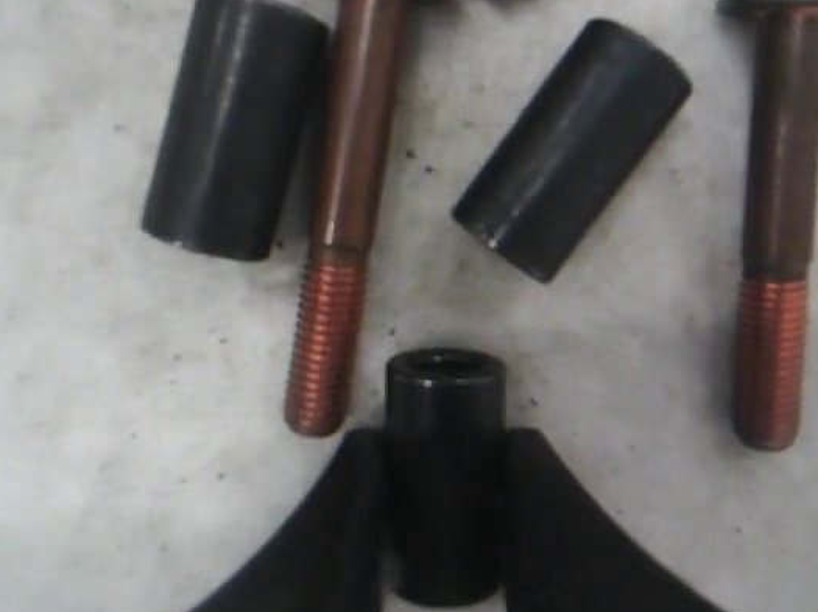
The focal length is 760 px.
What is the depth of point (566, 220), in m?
0.102
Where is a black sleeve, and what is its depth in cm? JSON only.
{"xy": [444, 402], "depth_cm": 10.3}
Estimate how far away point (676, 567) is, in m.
0.126
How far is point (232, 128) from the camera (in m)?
0.098
